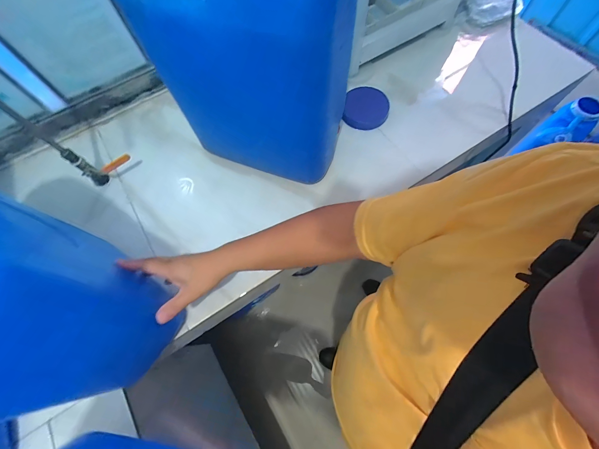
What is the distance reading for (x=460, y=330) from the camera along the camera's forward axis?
0.232m

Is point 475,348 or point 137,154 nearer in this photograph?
point 475,348

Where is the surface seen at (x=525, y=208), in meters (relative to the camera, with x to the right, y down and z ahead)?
(0.175, -0.012, 0.213)

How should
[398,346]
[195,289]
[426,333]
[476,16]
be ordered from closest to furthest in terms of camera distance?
[426,333], [398,346], [195,289], [476,16]

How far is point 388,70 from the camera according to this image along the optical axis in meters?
0.836

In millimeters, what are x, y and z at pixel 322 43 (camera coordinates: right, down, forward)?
(27, -218, 330)

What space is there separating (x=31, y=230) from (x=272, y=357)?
123.9 cm

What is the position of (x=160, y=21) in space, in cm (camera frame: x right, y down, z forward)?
(-19.2, -28.1, 38.0)

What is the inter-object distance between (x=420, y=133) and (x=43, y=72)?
87.6 cm

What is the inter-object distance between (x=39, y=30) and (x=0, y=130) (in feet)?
0.872

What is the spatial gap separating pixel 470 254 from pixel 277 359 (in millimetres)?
1340

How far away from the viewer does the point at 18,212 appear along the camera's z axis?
0.363 meters

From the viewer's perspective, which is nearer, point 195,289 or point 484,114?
point 195,289

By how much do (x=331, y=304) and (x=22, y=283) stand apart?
61.93 inches

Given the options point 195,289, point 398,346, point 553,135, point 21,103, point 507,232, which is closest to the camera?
point 507,232

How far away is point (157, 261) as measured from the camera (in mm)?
446

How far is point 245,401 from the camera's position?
1.220 metres

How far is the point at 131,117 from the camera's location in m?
0.740

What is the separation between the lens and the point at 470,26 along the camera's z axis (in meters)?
0.767

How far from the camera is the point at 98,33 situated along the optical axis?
1.941 feet

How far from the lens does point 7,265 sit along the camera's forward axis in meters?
0.248

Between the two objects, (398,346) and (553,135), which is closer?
(398,346)

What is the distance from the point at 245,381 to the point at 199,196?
1001 mm
